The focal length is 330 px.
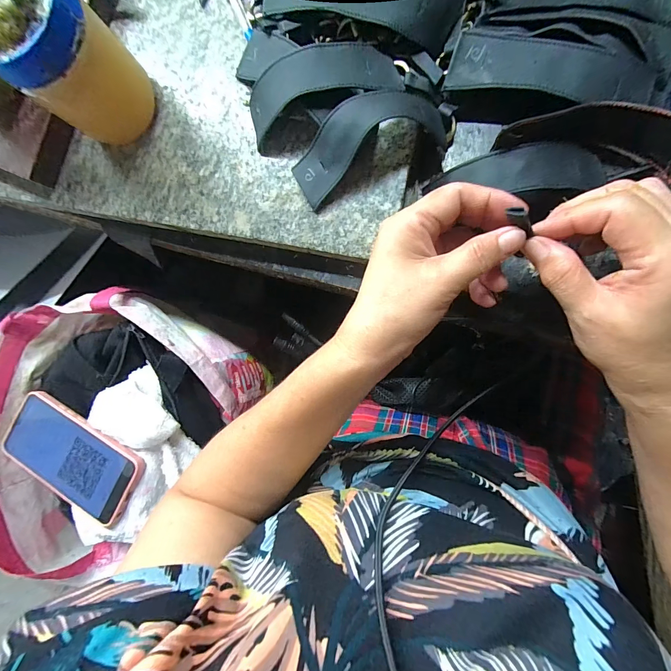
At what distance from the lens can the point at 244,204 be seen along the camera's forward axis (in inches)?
10.81

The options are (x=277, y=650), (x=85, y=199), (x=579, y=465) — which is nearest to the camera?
(x=277, y=650)

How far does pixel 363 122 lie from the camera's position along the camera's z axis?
22.3cm

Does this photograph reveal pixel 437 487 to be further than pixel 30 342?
No

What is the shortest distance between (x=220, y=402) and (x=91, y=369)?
0.461ft

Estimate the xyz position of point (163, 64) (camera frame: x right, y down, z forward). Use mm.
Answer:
(-147, -234, 291)

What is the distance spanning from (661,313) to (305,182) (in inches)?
9.28

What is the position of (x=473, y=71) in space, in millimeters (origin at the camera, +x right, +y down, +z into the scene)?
(100, -189, 234)

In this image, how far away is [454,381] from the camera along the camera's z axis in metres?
0.372

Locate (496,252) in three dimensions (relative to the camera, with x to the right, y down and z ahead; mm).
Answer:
(92, -47, 185)

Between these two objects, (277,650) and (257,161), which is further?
(257,161)

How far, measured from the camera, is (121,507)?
1.148ft

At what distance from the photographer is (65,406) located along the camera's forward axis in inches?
14.93

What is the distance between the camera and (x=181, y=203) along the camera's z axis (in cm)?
28.6

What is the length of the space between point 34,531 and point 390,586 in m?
0.484

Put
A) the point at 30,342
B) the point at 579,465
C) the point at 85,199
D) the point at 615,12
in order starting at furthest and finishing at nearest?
the point at 30,342 > the point at 579,465 > the point at 85,199 > the point at 615,12

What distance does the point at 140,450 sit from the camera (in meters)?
0.354

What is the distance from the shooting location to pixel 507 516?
25.3cm

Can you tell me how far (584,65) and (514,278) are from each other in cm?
14.5

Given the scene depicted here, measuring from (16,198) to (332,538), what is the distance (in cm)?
41.3

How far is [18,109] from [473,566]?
0.494 meters

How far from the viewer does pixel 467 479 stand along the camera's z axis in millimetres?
274

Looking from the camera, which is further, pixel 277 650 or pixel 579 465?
pixel 579 465
